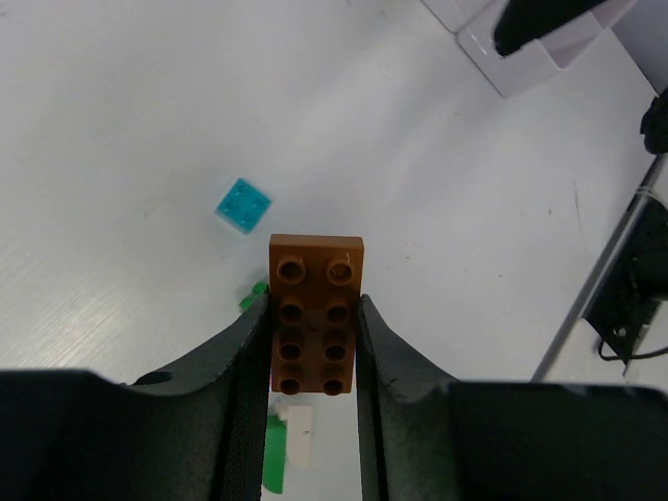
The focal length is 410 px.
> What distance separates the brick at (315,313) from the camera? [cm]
12.3 cm.
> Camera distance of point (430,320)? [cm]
39.0 cm.
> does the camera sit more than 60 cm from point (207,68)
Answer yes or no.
No.
